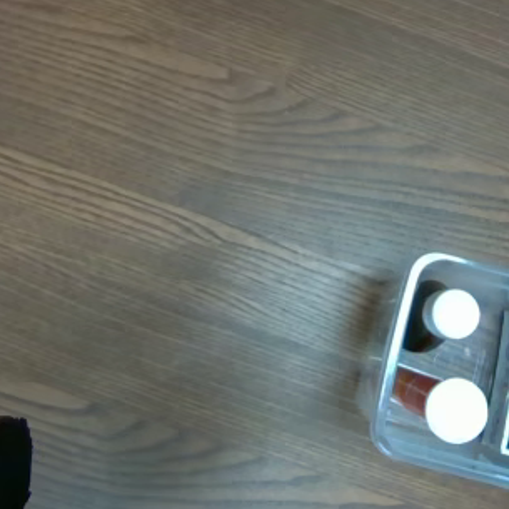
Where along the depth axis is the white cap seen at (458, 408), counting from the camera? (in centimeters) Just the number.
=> 29.0
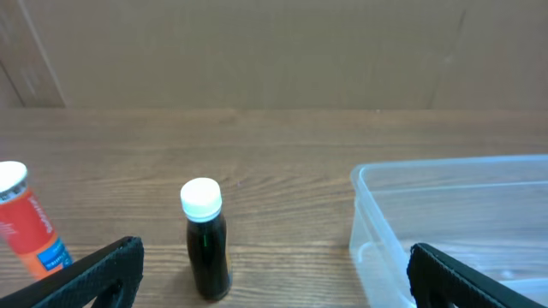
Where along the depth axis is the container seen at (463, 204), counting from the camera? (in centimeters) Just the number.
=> 30.0
